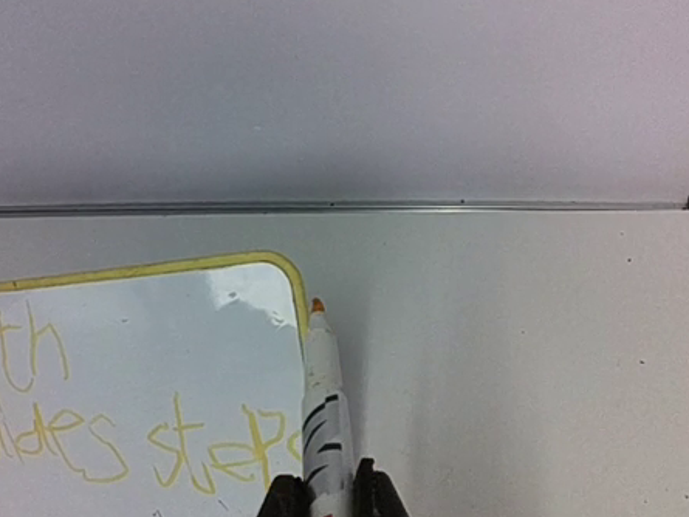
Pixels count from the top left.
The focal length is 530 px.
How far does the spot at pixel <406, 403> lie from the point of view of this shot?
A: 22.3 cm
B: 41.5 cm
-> B
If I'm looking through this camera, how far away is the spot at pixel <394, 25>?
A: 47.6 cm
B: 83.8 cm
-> A
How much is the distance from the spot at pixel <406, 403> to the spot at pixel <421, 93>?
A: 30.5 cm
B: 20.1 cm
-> A
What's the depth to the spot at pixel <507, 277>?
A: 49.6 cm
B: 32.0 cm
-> A
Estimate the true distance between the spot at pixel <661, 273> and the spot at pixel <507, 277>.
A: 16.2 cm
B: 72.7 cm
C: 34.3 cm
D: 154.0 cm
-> A
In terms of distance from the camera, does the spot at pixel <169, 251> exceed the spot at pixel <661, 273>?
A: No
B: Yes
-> B
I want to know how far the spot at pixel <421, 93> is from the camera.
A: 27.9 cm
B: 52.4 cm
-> B
